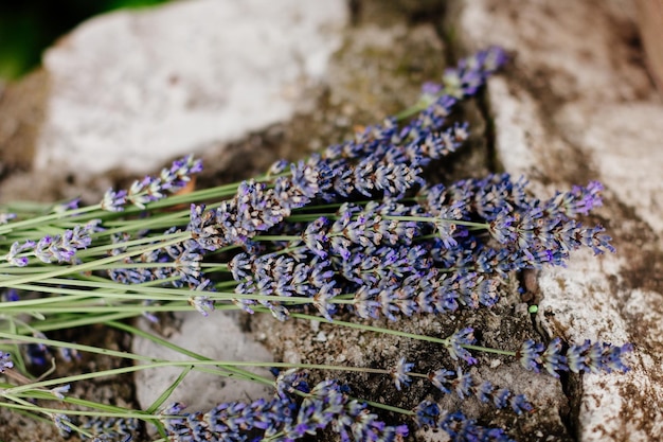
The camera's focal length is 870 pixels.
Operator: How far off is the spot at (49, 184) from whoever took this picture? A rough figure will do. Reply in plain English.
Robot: The spot at (49, 184) is at a depth of 42 centimetres.
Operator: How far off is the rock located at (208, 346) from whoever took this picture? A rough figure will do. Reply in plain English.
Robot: The rock located at (208, 346) is at a depth of 36 centimetres.
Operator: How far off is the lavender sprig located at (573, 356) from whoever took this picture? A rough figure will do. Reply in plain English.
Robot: The lavender sprig located at (573, 356) is at a depth of 31 centimetres.
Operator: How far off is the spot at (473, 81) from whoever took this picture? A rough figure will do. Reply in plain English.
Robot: The spot at (473, 81) is at a depth of 39 centimetres.
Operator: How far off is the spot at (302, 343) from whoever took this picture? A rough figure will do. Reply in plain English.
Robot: The spot at (302, 343) is at a depth of 35 centimetres.
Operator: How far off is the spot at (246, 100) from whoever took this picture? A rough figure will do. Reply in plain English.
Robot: The spot at (246, 100) is at a depth of 42 centimetres.
